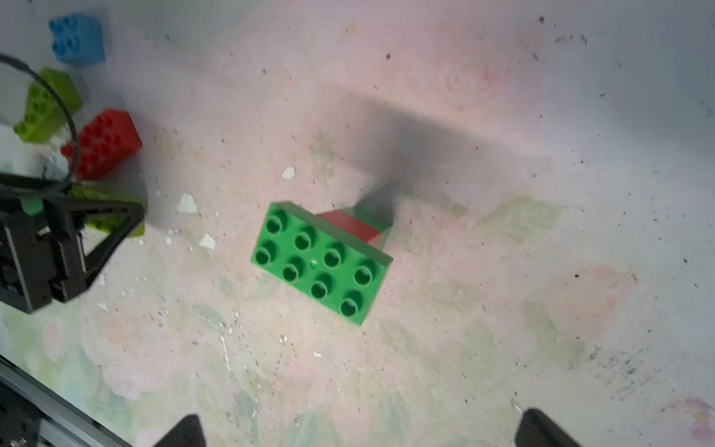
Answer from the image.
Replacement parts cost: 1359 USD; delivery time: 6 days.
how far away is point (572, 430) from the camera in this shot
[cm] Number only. 23.2
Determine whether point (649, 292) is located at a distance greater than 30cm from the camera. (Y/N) N.
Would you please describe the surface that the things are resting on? They are on a pale, worn surface with a faded floral pattern and scattered specks and chips.
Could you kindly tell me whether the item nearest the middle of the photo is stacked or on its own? It is stacked on top of other pieces.
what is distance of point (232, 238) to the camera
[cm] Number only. 29.0
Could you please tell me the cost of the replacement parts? 1359 USD
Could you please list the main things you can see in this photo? Green, red and blue toy bricks, black mechanical part, cable
